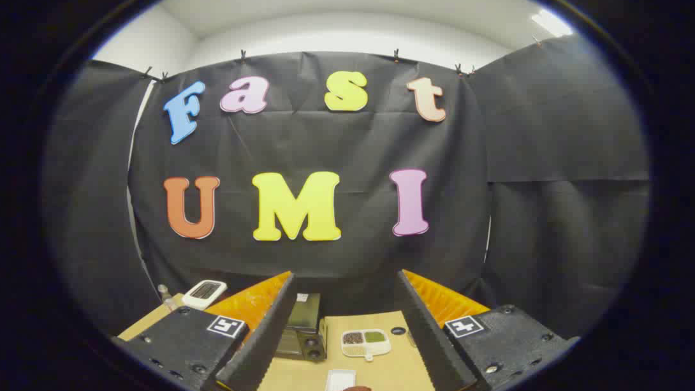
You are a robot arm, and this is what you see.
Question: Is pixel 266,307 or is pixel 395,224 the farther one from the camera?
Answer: Pixel 395,224

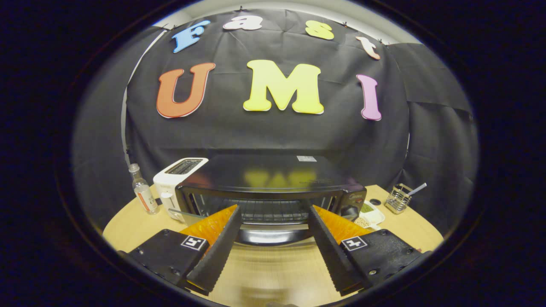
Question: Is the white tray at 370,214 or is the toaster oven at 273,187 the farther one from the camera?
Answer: The white tray

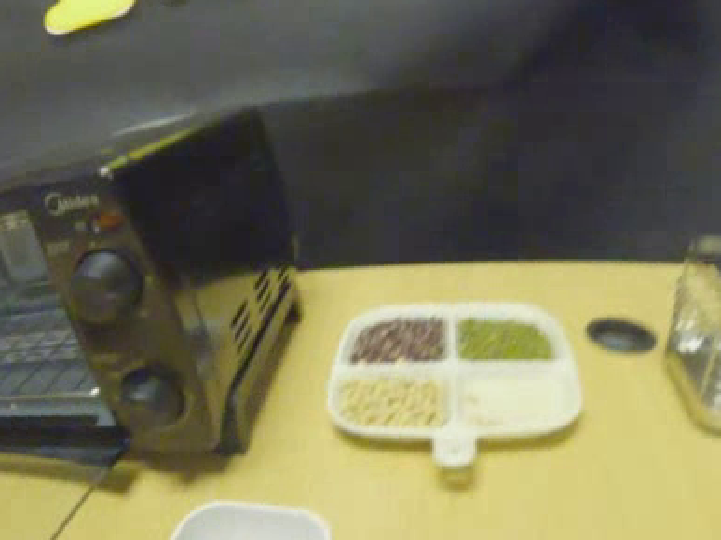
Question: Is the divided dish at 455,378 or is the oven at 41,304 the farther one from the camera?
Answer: The oven

